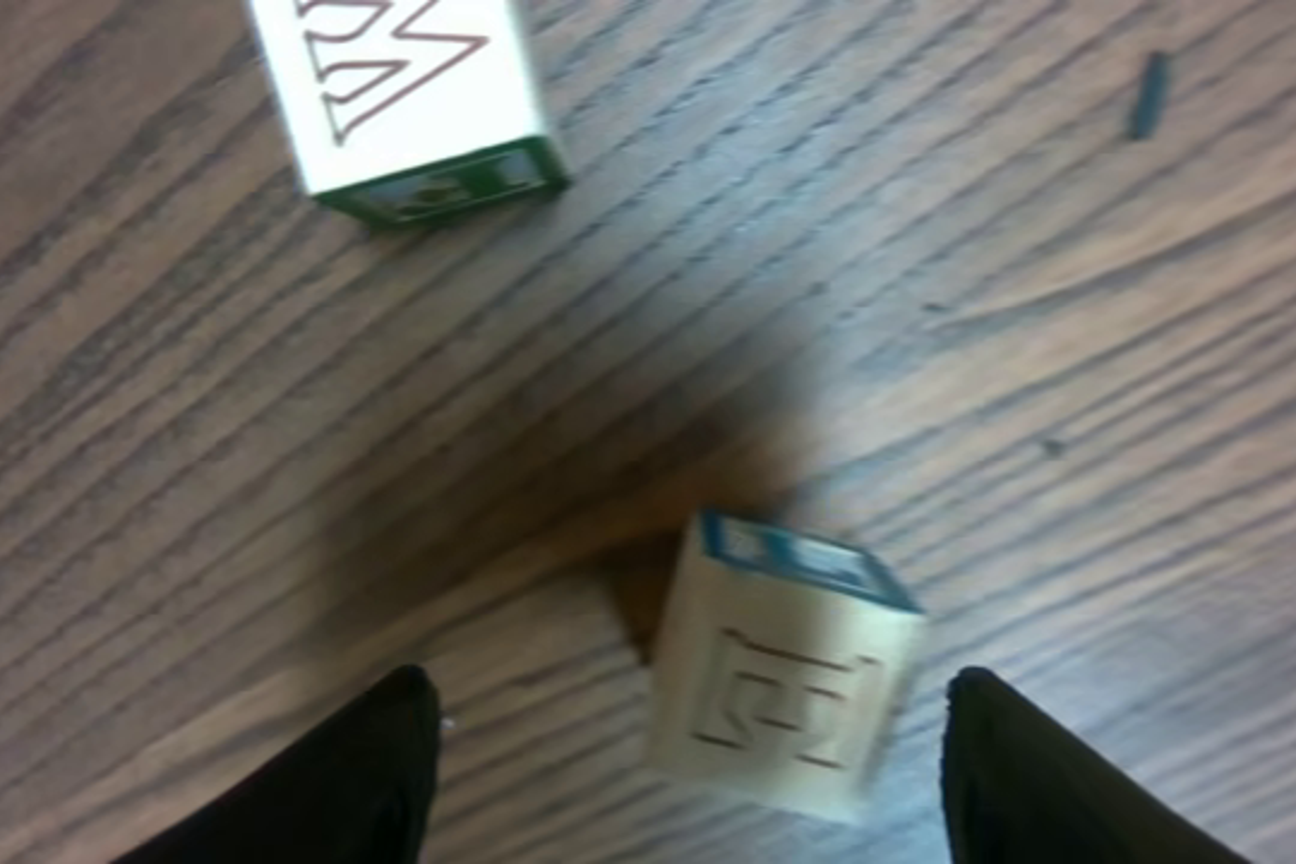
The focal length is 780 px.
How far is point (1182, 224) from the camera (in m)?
0.121
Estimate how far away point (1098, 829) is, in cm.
6.1
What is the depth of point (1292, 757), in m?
0.132
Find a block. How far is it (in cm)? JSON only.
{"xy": [402, 73], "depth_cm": 8.9}
